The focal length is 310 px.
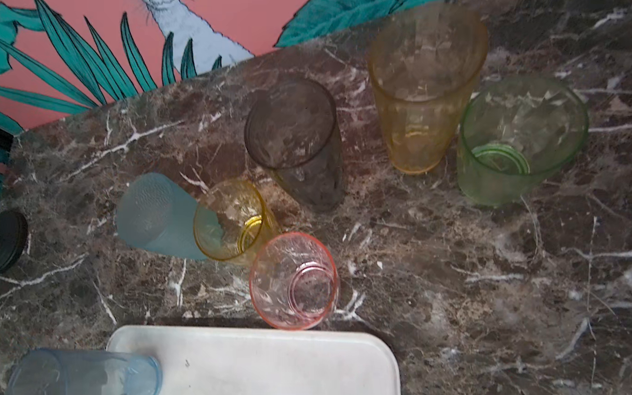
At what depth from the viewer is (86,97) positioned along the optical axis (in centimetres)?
56.8

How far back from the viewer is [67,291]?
444 millimetres

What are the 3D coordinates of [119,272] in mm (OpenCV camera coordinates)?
(-302, 107, 432)

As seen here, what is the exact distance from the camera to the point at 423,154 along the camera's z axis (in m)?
0.330

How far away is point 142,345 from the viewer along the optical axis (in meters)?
0.378

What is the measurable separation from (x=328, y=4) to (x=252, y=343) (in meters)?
0.437

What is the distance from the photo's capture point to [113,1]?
17.02 inches

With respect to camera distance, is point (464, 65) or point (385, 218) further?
point (385, 218)

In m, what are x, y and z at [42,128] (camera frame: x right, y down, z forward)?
(-0.573, -0.135, 0.599)

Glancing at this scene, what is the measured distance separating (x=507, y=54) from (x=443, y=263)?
241 mm

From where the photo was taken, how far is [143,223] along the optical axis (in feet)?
1.015

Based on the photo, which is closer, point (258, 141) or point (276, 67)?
point (258, 141)

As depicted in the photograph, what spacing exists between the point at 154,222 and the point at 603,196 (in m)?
0.437

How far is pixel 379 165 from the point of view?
1.298ft

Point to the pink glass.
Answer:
[294,280]

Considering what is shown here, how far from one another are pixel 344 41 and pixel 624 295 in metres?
0.404

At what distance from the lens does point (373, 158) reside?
1.317 ft

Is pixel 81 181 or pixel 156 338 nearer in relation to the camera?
pixel 156 338
